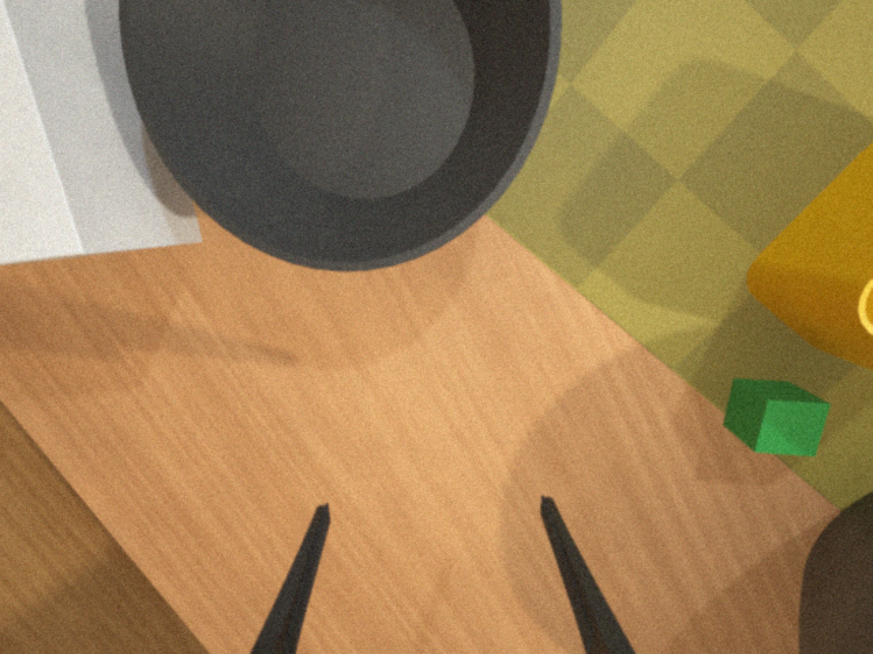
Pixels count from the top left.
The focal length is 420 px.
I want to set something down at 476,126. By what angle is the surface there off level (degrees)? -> 56
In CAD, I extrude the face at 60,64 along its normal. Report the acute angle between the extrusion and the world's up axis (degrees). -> 90
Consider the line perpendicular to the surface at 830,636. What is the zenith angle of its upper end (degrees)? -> 66
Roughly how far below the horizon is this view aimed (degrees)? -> 74
